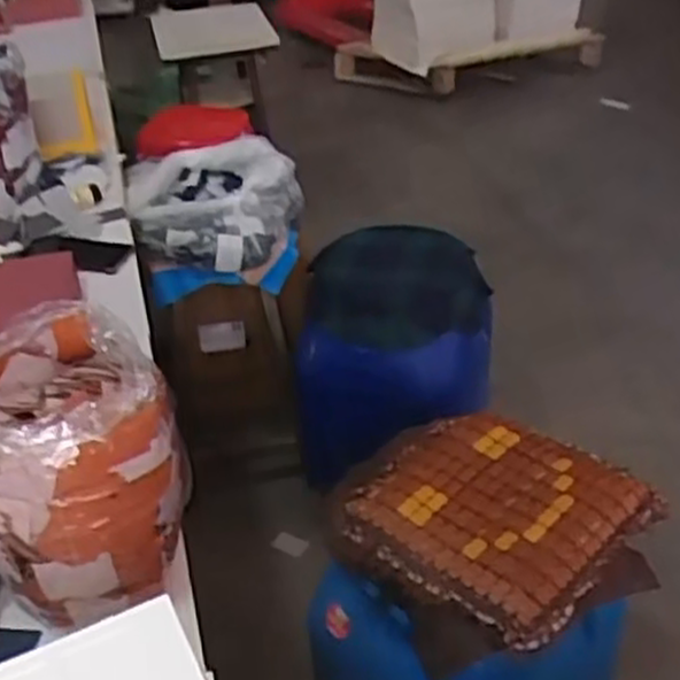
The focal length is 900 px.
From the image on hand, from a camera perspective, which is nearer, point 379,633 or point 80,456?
point 80,456

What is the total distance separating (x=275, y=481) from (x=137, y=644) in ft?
4.32

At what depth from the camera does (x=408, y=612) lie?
3.399 ft

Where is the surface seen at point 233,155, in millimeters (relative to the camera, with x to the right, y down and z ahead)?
(-203, -351, 1718)

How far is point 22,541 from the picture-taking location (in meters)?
0.76

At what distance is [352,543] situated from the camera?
1.10 meters

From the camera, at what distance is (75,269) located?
4.459ft

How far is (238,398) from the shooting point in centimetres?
204.3

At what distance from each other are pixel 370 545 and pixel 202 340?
104.3 cm

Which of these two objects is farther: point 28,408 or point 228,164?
point 228,164

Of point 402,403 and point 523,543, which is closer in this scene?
point 523,543

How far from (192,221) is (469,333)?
0.52 m

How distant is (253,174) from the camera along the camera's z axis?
1.63 meters

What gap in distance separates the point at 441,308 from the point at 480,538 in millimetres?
576

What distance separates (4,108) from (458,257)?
0.82 metres

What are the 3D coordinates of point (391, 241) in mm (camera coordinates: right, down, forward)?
(95, -184, 1692)

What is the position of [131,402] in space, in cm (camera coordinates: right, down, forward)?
(-16.9, 5.1, 73.1)

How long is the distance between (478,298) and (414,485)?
553 millimetres

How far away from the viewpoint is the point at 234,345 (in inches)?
81.03

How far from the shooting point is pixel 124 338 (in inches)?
32.62

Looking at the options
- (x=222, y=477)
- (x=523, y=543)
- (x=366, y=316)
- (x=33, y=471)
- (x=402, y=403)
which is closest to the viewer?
(x=33, y=471)

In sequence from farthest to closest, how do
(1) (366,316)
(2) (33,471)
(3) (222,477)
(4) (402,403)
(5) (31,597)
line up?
1. (3) (222,477)
2. (4) (402,403)
3. (1) (366,316)
4. (5) (31,597)
5. (2) (33,471)

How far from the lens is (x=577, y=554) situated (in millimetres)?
1025
